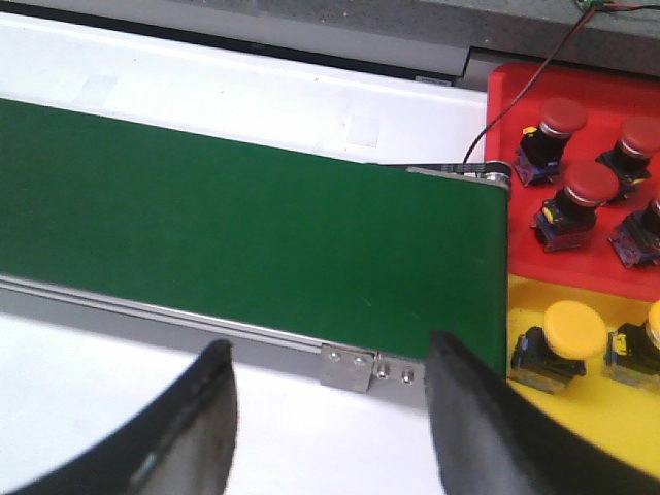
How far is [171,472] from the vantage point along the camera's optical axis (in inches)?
2.78

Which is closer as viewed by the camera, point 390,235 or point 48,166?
point 390,235

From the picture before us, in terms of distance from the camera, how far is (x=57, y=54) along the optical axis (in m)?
0.560

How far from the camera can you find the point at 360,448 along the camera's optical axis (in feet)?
1.112

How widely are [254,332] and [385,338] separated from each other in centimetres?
8.0

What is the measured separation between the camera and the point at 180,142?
0.390 m

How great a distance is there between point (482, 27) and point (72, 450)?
47.6cm

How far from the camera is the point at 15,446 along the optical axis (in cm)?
33.4

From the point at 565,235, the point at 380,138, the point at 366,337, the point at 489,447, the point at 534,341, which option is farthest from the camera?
the point at 380,138

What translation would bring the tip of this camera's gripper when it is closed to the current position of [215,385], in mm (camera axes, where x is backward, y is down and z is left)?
(24, -5, 23)

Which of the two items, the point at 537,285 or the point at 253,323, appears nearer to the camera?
the point at 253,323

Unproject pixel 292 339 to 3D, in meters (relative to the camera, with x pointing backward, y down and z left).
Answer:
(-0.311, 0.064, 0.021)

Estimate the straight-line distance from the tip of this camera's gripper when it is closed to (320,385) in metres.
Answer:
0.256

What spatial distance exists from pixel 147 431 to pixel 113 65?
55.9 centimetres

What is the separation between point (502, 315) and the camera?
1.047ft

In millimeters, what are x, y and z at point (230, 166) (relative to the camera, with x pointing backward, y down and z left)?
(-379, -52, 72)

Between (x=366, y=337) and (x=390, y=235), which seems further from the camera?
(x=390, y=235)

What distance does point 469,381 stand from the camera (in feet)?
0.291

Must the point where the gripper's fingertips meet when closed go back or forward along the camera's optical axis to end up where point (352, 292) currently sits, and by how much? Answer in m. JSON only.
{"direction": "forward", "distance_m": 0.208}

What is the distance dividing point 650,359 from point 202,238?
0.304 meters

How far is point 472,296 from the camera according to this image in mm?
325

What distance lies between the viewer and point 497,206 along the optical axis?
0.365 meters

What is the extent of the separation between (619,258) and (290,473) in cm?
31.1

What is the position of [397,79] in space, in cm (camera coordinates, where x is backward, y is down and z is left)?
(-54.9, -16.8, -7.6)

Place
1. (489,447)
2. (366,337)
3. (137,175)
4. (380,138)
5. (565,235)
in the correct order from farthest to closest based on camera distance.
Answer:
1. (380,138)
2. (565,235)
3. (137,175)
4. (366,337)
5. (489,447)

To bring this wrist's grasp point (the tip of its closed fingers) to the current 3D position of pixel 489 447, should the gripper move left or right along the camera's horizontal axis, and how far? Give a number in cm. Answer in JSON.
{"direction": "right", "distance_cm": 2.1}

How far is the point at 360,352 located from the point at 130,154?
8.91 inches
